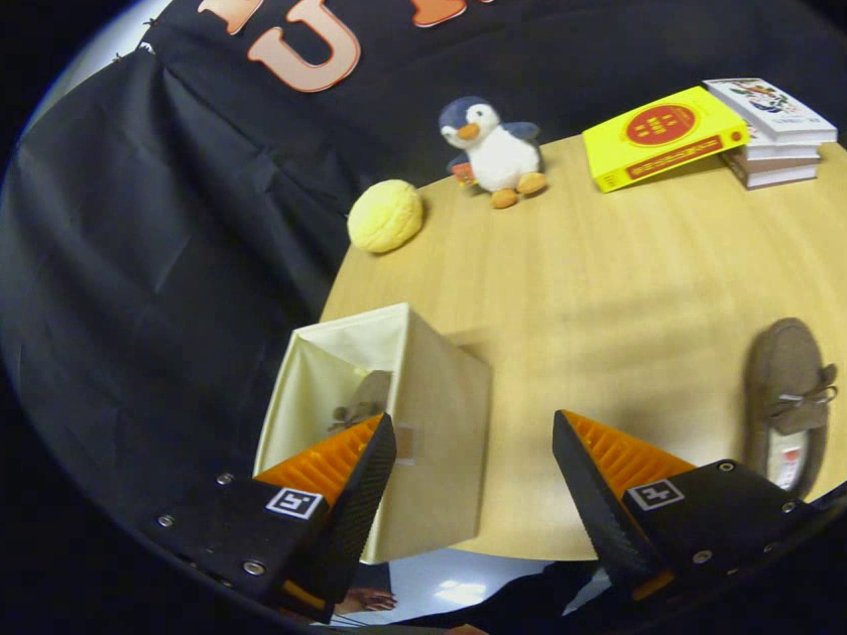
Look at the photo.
1. If image x increased to the left instead, would the x of the yellow round plush @ <383, 216> minus the x of the yellow book @ <662, 136> be positive or negative?
positive
2. If you kept only the pixel columns with index above width / 2, would the yellow book @ <662, 136> still be visible?
yes
3. Using a depth slice that isolates whichever of the yellow book @ <662, 136> and the yellow round plush @ <383, 216> is nearer, would the slice exclude the yellow round plush @ <383, 216>?
yes
